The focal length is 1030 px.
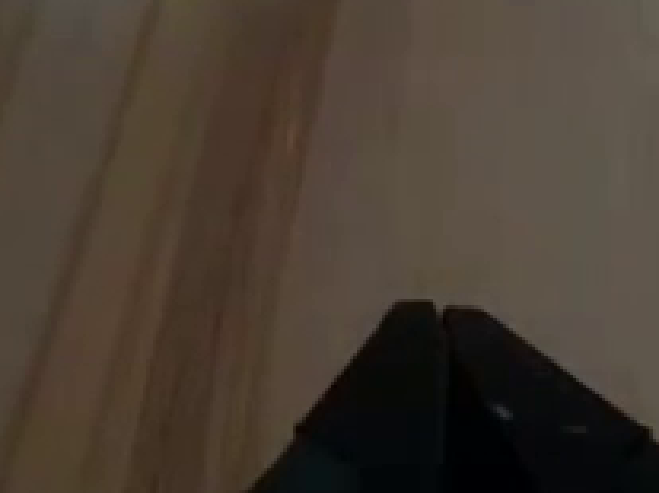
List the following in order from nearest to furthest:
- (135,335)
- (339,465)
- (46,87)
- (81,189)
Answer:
1. (339,465)
2. (135,335)
3. (81,189)
4. (46,87)

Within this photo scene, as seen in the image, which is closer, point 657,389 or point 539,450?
point 539,450

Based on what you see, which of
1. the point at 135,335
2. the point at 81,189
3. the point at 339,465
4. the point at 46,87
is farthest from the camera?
the point at 46,87

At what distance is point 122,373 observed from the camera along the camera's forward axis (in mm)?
202

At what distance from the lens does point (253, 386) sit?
19.2cm

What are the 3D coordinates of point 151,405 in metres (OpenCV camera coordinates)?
(-0.033, 0.030, 0.197)

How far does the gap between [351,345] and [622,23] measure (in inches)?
3.51

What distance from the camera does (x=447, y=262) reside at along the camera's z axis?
0.194 m

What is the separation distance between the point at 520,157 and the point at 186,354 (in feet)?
0.247

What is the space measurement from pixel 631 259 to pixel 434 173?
0.144ft

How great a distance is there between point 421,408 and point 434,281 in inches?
4.44

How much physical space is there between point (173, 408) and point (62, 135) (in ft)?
0.272

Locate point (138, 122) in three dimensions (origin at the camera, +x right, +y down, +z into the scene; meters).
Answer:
(-0.044, -0.029, 0.239)

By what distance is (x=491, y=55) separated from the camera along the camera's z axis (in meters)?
0.218

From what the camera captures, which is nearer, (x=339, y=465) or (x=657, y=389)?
(x=339, y=465)

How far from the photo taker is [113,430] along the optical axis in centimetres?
19.6

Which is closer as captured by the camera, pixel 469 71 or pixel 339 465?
pixel 339 465

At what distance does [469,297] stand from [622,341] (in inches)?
1.13

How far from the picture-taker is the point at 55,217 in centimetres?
23.1

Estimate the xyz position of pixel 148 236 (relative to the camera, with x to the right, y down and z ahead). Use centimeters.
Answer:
(-3.8, -0.2, 21.9)

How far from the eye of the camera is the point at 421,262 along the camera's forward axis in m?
0.196

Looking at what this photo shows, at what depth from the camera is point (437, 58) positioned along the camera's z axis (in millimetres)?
222

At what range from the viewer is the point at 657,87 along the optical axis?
0.201 metres
